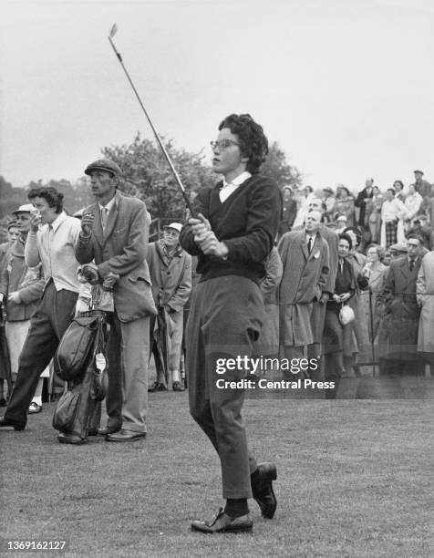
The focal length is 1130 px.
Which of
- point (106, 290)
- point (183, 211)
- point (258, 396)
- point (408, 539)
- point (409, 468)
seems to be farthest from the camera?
point (183, 211)

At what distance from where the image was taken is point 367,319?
42.8 ft

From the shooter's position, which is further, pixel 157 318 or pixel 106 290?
pixel 157 318

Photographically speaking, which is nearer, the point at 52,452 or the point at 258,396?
the point at 52,452

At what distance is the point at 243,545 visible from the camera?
4.93m

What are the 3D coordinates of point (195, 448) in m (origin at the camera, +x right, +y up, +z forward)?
(-0.15, -1.15, 7.71)

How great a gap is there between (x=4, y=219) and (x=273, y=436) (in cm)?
860

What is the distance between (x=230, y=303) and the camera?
5215mm

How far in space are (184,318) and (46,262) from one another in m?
4.83

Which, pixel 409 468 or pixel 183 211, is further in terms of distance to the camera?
pixel 183 211

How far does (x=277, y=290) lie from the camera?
453 inches

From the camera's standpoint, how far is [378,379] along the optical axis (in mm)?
11789

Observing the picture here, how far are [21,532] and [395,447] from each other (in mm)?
3292

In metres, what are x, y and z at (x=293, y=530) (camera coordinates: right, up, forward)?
(0.35, -1.15, 5.20)

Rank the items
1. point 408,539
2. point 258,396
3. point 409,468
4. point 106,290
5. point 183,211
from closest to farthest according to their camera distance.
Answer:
point 408,539
point 409,468
point 106,290
point 258,396
point 183,211

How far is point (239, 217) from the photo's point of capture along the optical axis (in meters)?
5.28

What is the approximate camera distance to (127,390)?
8297 mm

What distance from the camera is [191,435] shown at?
27.3ft

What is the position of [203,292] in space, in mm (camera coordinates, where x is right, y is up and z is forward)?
(-62, -62, 5312)

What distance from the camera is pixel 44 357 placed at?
28.1 ft

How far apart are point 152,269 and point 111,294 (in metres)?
4.05

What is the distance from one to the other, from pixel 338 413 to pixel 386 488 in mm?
3396

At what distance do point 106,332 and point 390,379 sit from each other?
4.47m
